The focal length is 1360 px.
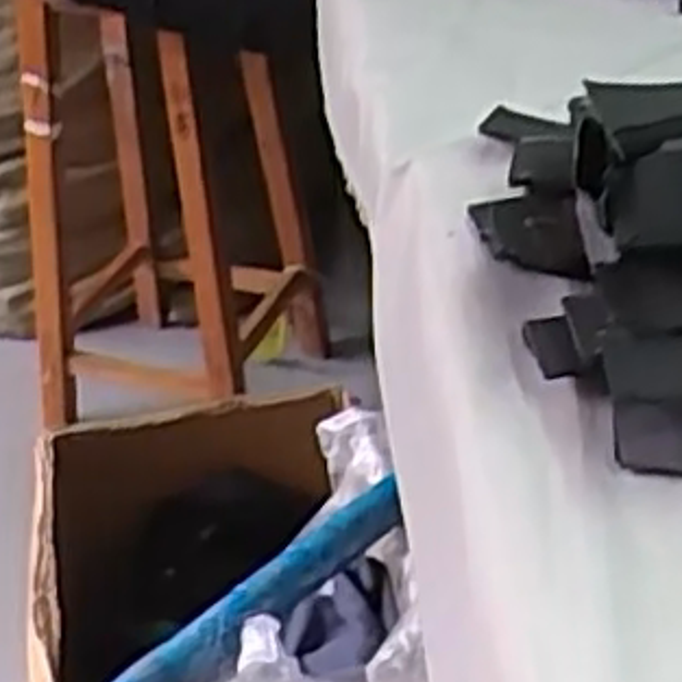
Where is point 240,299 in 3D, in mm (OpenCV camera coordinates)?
(-134, -56, 1847)

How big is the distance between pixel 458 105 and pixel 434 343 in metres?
0.284

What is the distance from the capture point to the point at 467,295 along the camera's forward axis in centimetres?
55.8

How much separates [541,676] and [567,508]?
6.9 cm

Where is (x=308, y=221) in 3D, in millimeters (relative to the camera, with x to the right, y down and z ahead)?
(-42, -157, 1791)

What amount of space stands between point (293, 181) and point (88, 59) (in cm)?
29.4

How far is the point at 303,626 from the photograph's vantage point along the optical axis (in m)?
1.134

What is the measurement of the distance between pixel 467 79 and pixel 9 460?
98.8 centimetres

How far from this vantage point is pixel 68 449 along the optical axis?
129.5cm

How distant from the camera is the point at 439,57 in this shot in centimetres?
79.9

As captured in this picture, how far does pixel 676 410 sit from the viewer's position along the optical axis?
0.468m

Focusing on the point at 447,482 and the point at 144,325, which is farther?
the point at 144,325

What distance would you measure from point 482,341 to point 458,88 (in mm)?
301

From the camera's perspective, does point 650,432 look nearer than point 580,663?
No

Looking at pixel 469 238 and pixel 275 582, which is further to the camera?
pixel 275 582

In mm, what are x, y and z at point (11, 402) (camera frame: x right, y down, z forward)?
(-417, 78, 1757)

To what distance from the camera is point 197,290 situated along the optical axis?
1867 mm

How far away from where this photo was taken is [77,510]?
134.3 centimetres

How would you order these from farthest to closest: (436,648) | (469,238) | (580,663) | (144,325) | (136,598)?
(144,325), (136,598), (469,238), (436,648), (580,663)

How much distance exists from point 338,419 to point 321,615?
8.10 inches

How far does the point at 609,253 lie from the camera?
1.658 feet

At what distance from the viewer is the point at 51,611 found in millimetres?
1096

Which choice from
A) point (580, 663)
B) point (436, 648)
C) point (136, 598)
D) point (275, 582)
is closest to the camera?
point (580, 663)
